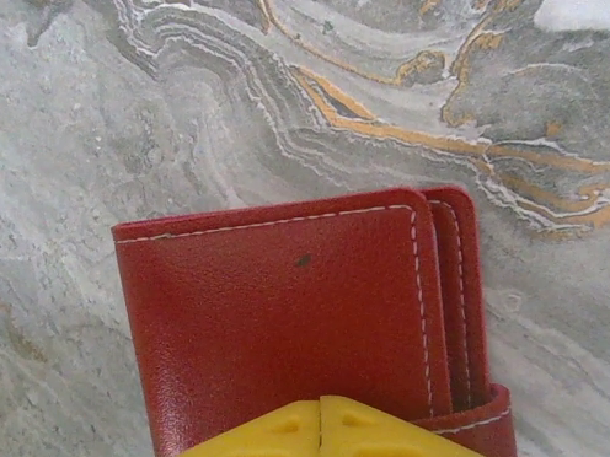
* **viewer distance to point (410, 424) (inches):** 3.0
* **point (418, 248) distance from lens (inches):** 3.3
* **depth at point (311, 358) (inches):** 3.5
